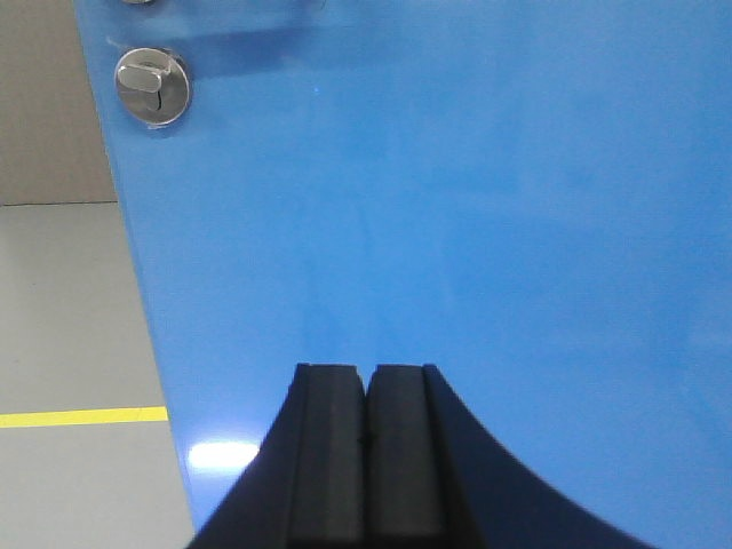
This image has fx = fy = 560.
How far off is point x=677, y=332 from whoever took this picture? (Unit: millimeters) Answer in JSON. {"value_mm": 487}
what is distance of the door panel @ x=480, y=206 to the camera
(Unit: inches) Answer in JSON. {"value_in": 17.2}
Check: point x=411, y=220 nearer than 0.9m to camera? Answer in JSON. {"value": true}
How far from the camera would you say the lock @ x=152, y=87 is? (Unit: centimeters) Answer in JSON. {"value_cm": 38.8}
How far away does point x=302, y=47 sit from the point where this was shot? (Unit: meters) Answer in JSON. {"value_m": 0.386}
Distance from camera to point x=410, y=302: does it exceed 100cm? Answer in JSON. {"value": false}
